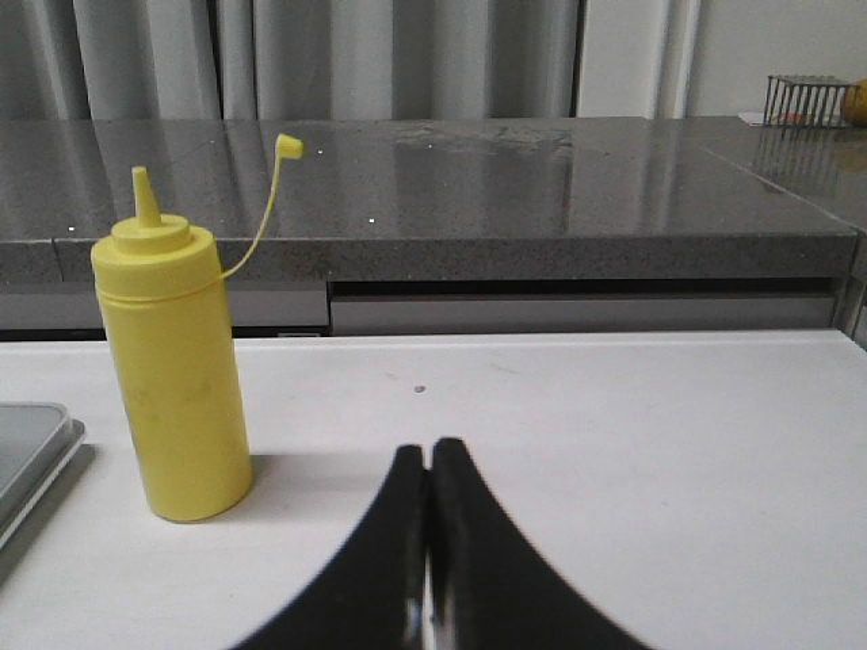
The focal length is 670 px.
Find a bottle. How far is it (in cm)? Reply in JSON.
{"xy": [157, 271], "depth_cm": 32.8}
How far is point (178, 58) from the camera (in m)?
1.082
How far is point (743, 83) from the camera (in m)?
1.103
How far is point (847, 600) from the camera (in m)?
0.339
